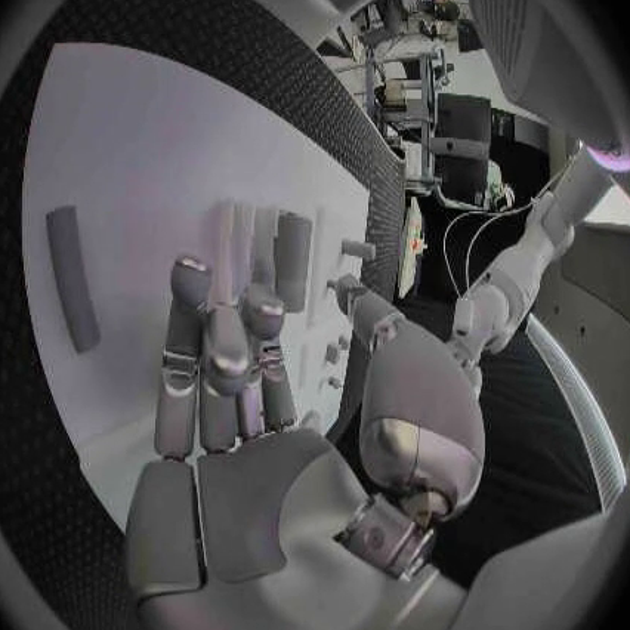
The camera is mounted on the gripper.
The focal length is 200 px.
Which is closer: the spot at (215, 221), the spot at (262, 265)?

The spot at (215, 221).

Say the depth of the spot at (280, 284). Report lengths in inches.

5.7 inches.

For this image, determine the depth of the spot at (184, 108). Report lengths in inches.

2.9 inches.

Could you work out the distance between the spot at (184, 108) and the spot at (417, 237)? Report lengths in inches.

65.0 inches.

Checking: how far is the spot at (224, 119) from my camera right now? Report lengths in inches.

3.7 inches.

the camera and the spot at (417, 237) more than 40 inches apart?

Yes.

